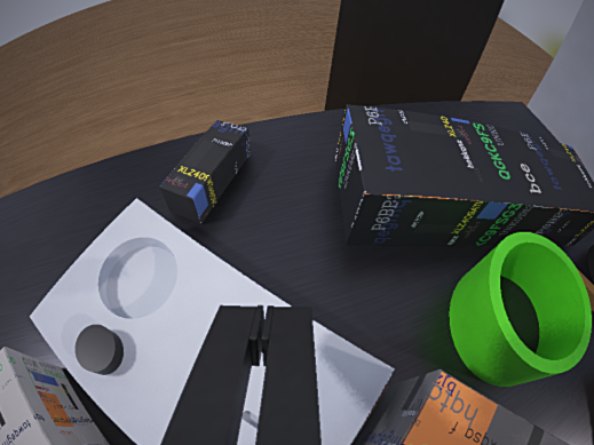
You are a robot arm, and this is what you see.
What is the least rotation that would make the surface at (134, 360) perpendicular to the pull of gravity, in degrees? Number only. 0
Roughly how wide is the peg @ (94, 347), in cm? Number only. 2
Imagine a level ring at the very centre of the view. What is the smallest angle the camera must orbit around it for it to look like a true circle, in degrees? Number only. 34
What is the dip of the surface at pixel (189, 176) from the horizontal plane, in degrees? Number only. 0
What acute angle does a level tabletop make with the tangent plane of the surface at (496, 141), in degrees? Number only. 0
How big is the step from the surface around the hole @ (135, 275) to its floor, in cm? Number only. 1
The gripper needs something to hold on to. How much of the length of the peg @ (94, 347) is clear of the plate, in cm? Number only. 1
